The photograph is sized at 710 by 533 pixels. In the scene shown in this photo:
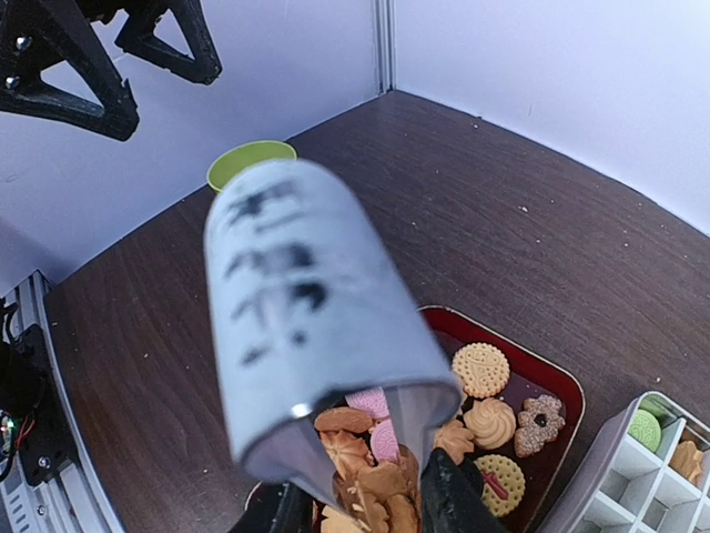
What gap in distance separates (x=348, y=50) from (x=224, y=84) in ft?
0.83

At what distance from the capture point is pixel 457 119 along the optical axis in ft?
1.94

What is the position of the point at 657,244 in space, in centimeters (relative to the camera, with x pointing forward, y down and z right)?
(37.4, -2.4, 37.6)

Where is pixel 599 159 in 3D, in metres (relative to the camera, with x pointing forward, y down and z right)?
(0.492, -0.163, 0.374)

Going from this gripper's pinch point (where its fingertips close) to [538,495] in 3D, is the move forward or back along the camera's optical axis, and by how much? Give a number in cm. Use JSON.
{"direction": "forward", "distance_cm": 12.0}

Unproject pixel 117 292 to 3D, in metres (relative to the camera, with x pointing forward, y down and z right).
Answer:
(0.377, 0.034, -0.285)

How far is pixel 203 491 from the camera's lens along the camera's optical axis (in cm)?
23.6

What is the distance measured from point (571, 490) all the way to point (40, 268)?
0.67m

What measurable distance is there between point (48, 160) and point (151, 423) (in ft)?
1.20

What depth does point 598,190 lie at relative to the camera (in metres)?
0.45

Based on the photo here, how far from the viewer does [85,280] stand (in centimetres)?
39.5

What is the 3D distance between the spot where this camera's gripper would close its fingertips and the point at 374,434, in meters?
0.17

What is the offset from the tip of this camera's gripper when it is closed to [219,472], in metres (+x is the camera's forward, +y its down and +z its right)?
(0.155, 0.108, -0.112)

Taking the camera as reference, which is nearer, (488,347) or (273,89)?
(488,347)

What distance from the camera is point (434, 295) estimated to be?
351 mm

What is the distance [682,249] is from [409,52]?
22.70 inches

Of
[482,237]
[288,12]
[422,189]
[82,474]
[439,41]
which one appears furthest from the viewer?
[439,41]

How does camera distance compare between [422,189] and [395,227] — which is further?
[422,189]

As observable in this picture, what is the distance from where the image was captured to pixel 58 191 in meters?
0.39

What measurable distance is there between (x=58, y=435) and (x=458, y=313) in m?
0.39

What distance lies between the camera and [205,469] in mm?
249

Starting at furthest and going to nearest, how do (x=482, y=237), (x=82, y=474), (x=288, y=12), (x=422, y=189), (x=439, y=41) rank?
(x=439, y=41) → (x=288, y=12) → (x=422, y=189) → (x=482, y=237) → (x=82, y=474)

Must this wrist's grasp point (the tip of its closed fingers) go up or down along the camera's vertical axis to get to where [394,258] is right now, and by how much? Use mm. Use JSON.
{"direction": "up", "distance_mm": 60}

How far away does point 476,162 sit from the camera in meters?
0.50

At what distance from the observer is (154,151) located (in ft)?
1.56

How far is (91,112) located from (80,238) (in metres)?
0.44

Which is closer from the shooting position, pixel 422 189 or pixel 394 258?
pixel 394 258
